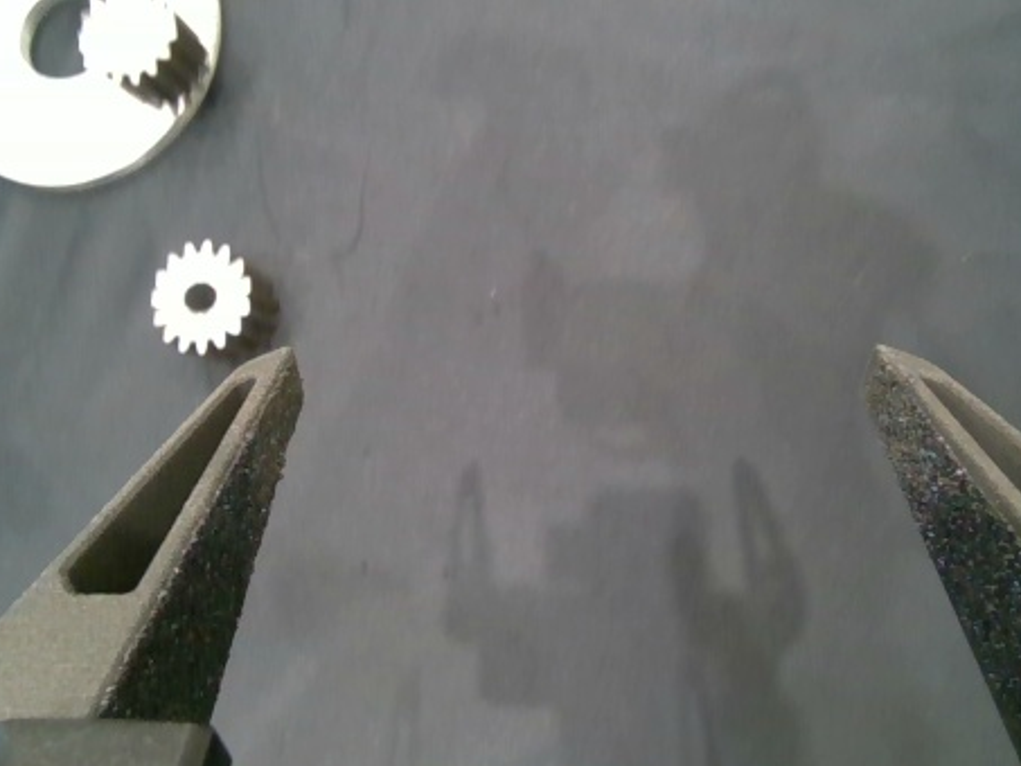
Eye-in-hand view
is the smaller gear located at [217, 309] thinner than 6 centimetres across yep
